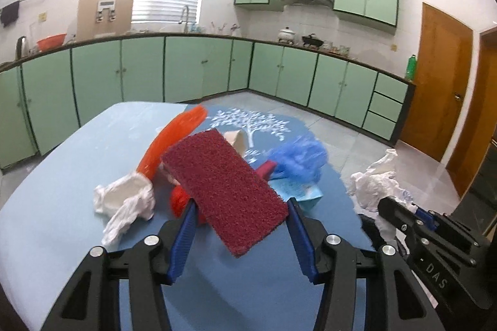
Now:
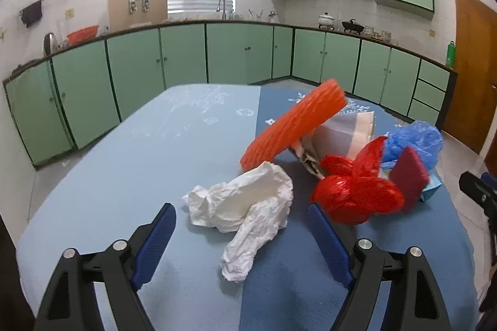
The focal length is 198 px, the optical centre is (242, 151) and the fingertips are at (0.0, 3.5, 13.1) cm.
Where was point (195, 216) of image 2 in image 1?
[97, 206]
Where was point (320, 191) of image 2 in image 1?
[172, 194]
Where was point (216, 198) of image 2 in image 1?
[103, 193]
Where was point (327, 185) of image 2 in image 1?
[176, 189]
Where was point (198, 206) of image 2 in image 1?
[98, 199]
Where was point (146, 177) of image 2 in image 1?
[77, 178]
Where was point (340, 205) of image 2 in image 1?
[180, 204]
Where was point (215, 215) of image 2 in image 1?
[103, 204]
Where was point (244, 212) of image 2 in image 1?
[121, 203]
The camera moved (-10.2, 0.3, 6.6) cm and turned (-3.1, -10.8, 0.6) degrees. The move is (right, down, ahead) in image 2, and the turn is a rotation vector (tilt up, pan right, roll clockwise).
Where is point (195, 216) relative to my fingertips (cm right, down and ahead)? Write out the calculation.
In image 1: (97, 206)
Lens distortion: too large to triangulate
Depth ~ 16.0 cm
Right of the camera ~ -4.1 cm
Down from the camera ~ 5.7 cm
From the fingertips = (right, down, depth) - fingertips = (-4.1, 5.7, 16.0) - (0.0, 3.5, 13.1) = (-4.1, 2.2, 2.9) cm
Would closing now pinch that exact spot? no
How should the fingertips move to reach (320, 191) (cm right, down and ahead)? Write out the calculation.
In image 1: (172, 194)
Lens distortion: too large to triangulate
Depth ~ 15.2 cm
Right of the camera ~ 6.5 cm
Down from the camera ~ 3.3 cm
From the fingertips = (right, down, depth) - fingertips = (6.5, 3.3, 15.2) - (0.0, 3.5, 13.1) = (6.5, -0.2, 2.1) cm
Would closing now pinch that exact spot? no
